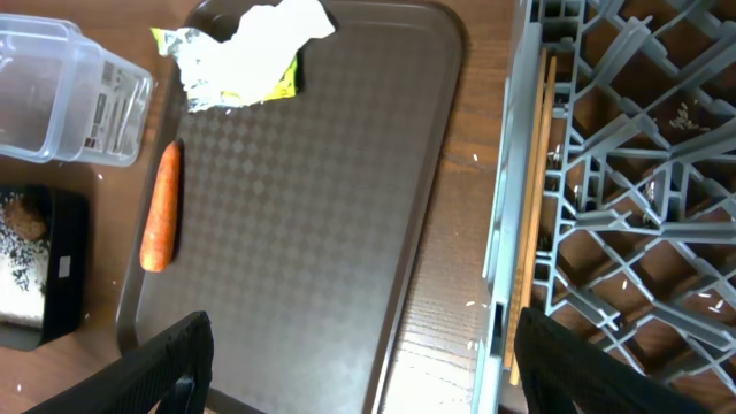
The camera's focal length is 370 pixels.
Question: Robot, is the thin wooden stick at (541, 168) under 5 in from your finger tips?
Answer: no

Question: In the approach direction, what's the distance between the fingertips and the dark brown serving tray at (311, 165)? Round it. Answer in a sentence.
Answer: The approach-axis offset between the TCP and the dark brown serving tray at (311, 165) is 27 cm.

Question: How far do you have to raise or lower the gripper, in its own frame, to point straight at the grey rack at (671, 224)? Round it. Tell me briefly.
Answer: It's 4 cm down.

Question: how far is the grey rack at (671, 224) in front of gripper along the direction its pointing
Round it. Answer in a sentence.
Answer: Along the gripper's pointing direction, the grey rack at (671, 224) lies ahead of the fingertips by 15 cm.

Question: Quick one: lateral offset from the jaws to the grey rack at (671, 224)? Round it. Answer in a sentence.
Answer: Relative to the jaws, the side-to-side position of the grey rack at (671, 224) is 20 cm right.

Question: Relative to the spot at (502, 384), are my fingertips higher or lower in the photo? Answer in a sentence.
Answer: In the photo, the fingertips appear higher than the spot at (502, 384).

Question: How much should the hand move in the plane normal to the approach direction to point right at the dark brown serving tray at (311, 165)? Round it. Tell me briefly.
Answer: You'd move 5 cm left and 4 cm down.

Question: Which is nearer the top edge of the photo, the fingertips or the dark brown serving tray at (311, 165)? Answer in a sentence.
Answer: The dark brown serving tray at (311, 165) is nearer the top of the photo than the fingertips.

